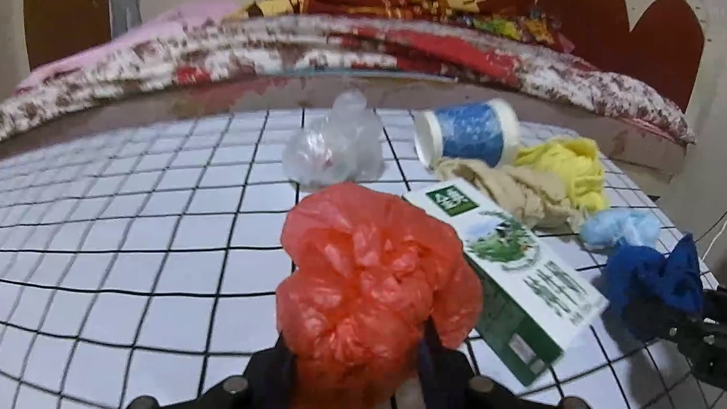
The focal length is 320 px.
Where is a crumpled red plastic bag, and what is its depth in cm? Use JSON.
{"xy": [367, 282], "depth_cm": 10.2}
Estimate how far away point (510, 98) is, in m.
0.455
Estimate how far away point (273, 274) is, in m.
0.189
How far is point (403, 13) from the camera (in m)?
1.031
